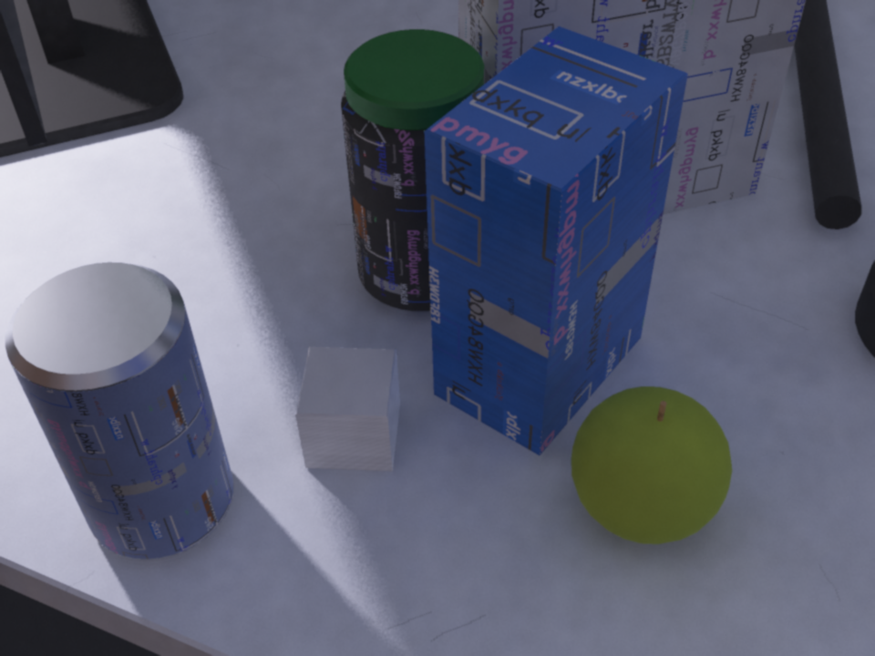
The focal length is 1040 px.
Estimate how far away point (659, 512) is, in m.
0.417
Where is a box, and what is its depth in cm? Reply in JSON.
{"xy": [546, 230], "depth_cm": 39.1}
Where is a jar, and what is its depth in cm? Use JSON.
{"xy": [393, 154], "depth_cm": 47.5}
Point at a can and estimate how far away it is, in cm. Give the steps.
Pixel: (124, 405)
Edges: (50, 447), (203, 373)
Apparent size = √((203 - 50)² + (447 - 373)²) = 170 px
True size ≈ 6.4 cm
Distance from the camera = focal length · true size / apparent size = 1040 · 6.4 / 170 = 39.2 cm
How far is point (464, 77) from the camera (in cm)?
47.1
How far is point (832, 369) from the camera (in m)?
0.522
